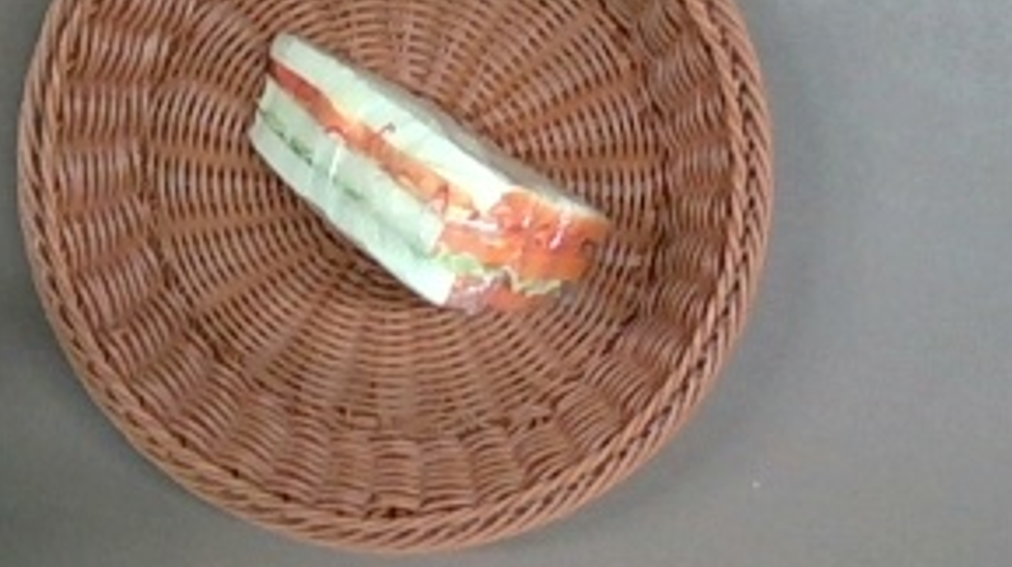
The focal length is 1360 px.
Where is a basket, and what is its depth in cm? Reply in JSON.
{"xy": [400, 428], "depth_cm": 58.4}
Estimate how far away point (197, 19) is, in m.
0.557
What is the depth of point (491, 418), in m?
0.580
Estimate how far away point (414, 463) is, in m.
0.575
